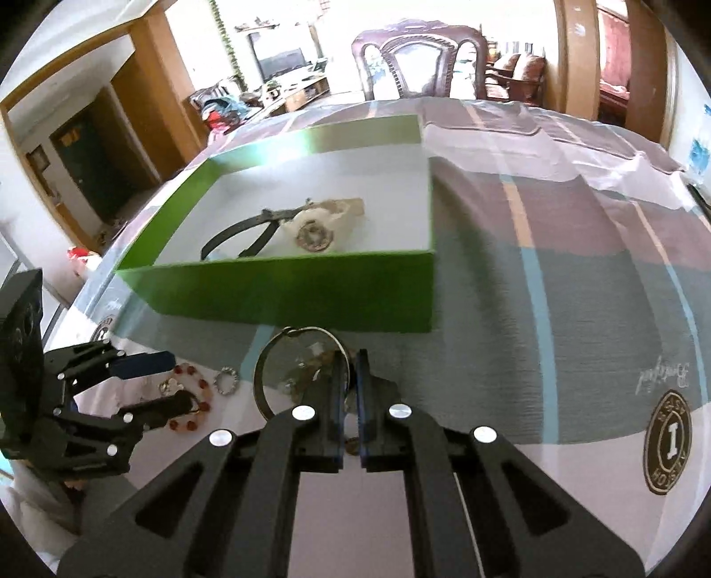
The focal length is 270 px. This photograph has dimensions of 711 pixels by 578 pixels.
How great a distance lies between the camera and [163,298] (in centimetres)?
20.3

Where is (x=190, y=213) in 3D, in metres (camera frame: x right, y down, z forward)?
(-0.196, -0.092, 0.283)

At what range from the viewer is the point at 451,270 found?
196mm

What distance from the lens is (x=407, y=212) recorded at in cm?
24.1

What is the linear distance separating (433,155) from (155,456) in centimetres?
43.6

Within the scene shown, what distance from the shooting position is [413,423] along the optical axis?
0.074m

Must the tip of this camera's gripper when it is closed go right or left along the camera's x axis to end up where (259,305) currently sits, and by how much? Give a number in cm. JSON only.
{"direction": "left", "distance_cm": 6.3}

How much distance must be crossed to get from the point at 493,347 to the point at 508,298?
0.130ft

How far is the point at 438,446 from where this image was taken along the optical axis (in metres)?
0.062

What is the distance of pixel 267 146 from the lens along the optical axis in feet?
0.931

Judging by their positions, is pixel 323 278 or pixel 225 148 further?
pixel 225 148

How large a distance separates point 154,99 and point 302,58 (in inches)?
113.05

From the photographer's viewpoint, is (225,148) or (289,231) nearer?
(289,231)

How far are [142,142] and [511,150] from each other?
4469mm

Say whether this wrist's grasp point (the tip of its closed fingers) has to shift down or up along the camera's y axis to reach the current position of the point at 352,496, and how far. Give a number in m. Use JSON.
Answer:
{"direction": "down", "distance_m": 0.076}

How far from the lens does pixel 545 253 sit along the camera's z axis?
0.186 meters

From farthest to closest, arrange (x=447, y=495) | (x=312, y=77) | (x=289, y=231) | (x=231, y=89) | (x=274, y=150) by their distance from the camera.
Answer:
1. (x=312, y=77)
2. (x=231, y=89)
3. (x=274, y=150)
4. (x=289, y=231)
5. (x=447, y=495)

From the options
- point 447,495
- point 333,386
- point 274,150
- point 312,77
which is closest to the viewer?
point 447,495

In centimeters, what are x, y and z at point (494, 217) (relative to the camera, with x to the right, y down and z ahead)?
(13.1, -6.6, 22.1)

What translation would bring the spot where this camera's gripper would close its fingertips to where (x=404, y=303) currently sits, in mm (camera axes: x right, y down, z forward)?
(28, -29, 18)

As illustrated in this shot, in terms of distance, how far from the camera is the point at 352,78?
3.611 m

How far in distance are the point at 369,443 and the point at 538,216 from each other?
0.826 feet

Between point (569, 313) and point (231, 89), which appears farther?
point (231, 89)

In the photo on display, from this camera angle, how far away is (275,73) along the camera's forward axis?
3.189m

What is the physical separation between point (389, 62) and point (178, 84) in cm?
286.1

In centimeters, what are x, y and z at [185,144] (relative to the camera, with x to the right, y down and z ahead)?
(-201.0, -176.1, 253.3)

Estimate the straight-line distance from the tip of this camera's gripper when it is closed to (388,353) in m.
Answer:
0.045
